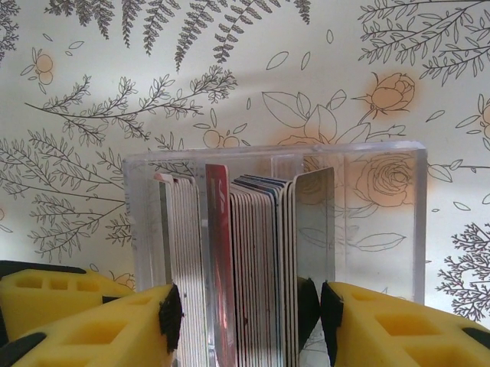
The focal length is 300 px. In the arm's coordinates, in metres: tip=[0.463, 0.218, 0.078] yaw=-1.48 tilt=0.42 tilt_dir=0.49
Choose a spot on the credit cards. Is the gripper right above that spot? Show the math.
Credit cards: pixel (245, 267)
Where the gripper would land: (251, 297)
Error right in the image ≈ -0.001 m
Error up in the image ≈ 0.010 m
Image right, in the arm's axes = (cos(yaw), sin(yaw)) = (cos(-1.48), sin(-1.48)) = (0.091, -0.996)
Image up, in the arm's axes = (-sin(yaw), cos(yaw)) = (0.996, 0.091)
Move = error right × image right + error up × image up = -0.001 × (0.091, -0.996) + 0.010 × (0.996, 0.091) = (0.010, 0.002) m
Target = tip + move = (0.463, 0.218) + (0.010, 0.002) = (0.473, 0.220) m
Length of the move = √(0.010² + 0.002²) = 0.010 m
Lined up (within 0.02 m)? 0.010 < 0.02, so yes
